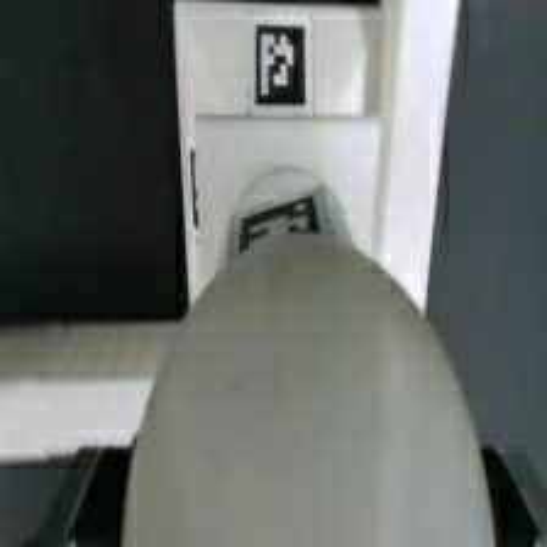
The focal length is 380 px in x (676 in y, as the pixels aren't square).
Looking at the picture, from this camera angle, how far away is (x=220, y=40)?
6.14 inches

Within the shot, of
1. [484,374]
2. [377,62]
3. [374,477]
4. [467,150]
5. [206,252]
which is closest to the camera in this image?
[374,477]

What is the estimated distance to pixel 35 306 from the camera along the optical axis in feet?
0.634

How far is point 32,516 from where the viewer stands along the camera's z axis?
0.732ft

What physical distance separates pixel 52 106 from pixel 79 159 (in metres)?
0.016

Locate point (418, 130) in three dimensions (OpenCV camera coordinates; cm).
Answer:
(5.6, -3.1, 15.3)

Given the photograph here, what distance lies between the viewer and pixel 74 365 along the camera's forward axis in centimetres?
18.0

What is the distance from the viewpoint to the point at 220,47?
156 millimetres

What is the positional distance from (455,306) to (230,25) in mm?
140

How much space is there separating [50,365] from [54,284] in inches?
0.94

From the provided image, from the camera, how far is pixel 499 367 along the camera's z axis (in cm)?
21.6

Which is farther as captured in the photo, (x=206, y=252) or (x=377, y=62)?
(x=377, y=62)

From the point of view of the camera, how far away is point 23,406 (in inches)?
6.81

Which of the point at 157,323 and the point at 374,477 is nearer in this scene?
the point at 374,477

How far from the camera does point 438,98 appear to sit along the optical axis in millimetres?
150

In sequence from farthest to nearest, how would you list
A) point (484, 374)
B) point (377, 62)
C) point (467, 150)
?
point (484, 374) > point (467, 150) > point (377, 62)

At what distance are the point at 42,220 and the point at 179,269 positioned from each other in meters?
0.064

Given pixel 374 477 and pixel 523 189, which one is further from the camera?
pixel 523 189

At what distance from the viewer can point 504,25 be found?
0.570 feet

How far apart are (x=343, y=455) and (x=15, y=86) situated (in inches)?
6.90

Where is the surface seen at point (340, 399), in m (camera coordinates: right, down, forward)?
(0.011, 0.013, 0.066)

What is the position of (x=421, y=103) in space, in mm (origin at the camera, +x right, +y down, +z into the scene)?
(56, -36, 150)

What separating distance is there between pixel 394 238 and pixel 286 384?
109mm
